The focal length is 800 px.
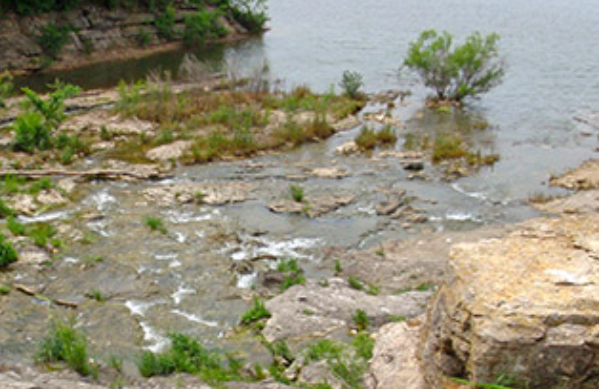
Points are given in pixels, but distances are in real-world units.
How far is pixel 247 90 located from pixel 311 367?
70.7 ft

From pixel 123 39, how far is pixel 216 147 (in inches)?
847

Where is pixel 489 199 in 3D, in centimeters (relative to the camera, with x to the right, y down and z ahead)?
(494, 15, 2193)

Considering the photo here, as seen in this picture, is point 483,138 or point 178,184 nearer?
point 178,184

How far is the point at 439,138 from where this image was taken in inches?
1058

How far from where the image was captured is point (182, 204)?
1961 centimetres

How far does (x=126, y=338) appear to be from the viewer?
1236 cm

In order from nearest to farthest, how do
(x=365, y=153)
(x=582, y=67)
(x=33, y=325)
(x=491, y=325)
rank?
(x=491, y=325), (x=33, y=325), (x=365, y=153), (x=582, y=67)

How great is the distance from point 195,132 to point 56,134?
4594 millimetres

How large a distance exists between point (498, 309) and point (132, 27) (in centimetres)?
4130

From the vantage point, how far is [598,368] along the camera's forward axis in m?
5.51

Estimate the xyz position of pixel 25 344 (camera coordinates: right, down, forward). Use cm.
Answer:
(-426, 233, 1191)

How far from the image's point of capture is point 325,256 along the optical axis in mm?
16630

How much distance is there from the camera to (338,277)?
15.3m

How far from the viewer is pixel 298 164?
78.9ft

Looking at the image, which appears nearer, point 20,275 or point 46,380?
point 46,380

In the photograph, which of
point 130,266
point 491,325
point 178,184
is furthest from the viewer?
point 178,184

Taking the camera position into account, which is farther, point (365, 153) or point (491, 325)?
point (365, 153)

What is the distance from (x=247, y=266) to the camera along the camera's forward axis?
51.5 feet

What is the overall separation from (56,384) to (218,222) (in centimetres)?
838

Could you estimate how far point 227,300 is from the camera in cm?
1407

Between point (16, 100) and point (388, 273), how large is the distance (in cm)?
1968

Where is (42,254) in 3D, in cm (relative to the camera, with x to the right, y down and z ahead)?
(-511, 119, 1536)
